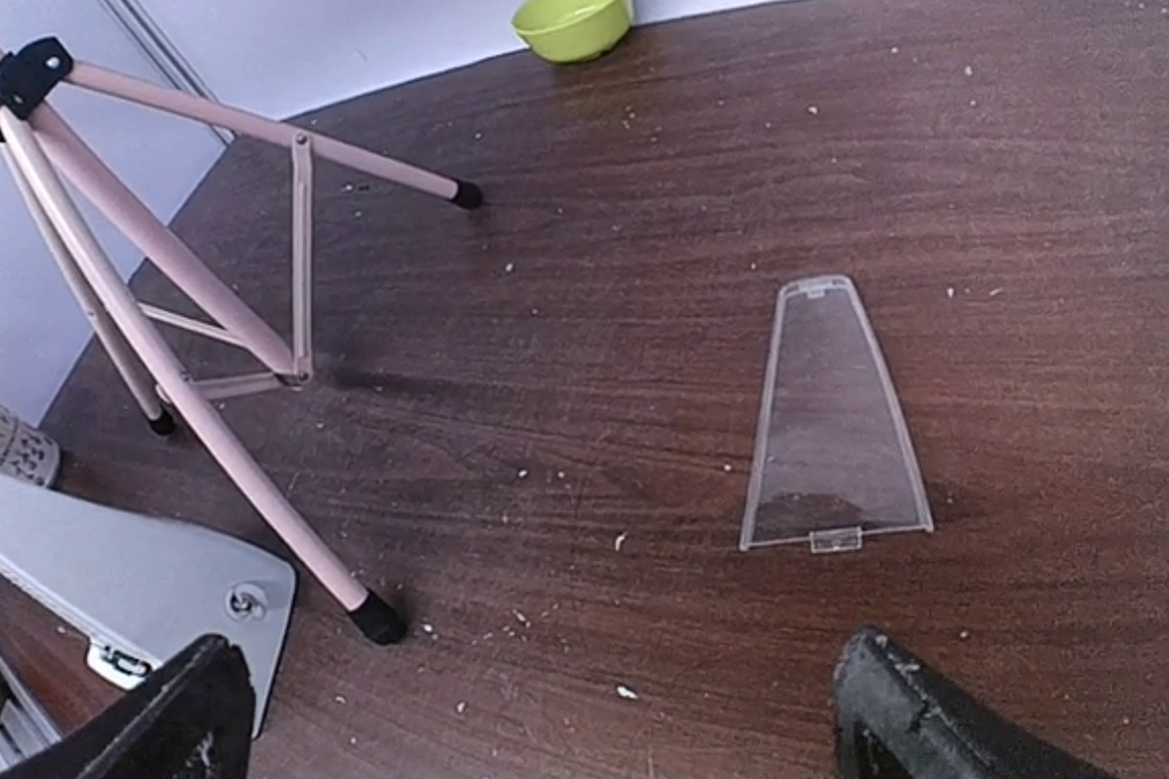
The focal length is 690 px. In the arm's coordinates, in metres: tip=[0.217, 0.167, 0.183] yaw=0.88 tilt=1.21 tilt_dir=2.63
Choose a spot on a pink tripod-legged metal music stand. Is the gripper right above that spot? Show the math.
Pink tripod-legged metal music stand: at (45, 153)
Where the gripper would land: (746, 761)
Offset right in the picture ~ -0.230 m
Offset up in the picture ~ 0.221 m
Picture right, in the arm's axes = (cos(yaw), sin(yaw)) = (cos(0.88), sin(0.88)) = (0.637, 0.771)
Picture up, in the arm's axes = (-sin(yaw), cos(yaw)) = (-0.771, 0.637)
Move = offset right * picture right + offset up * picture up = -0.230 * (0.637, 0.771) + 0.221 * (-0.771, 0.637) = (-0.317, -0.037) m
New position = tip + move = (0.217, 0.167) + (-0.317, -0.037) = (-0.100, 0.130) m
Distance to move = sqrt((-0.317)**2 + (-0.037)**2) = 0.319 m
Lined up (within 0.02 m)? 0.319 >= 0.02, so no
